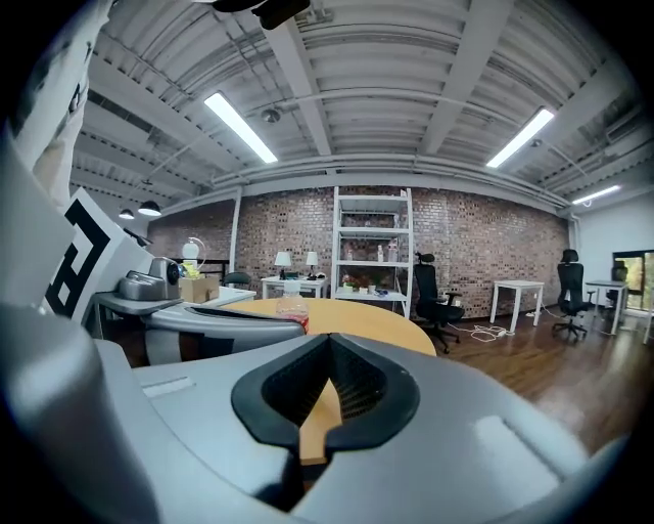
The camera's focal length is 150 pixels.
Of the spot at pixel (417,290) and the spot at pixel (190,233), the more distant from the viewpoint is the spot at pixel (190,233).
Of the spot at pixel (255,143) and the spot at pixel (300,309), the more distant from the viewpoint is the spot at pixel (255,143).
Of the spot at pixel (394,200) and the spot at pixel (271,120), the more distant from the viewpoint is the spot at pixel (394,200).
